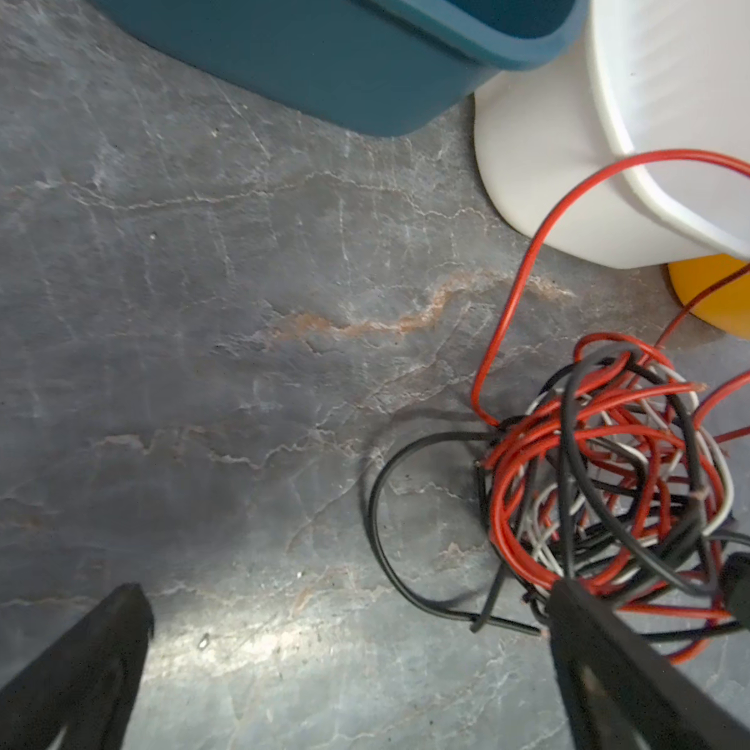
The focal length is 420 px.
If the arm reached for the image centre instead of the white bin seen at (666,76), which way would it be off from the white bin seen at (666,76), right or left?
left
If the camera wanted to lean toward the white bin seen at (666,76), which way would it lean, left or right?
right
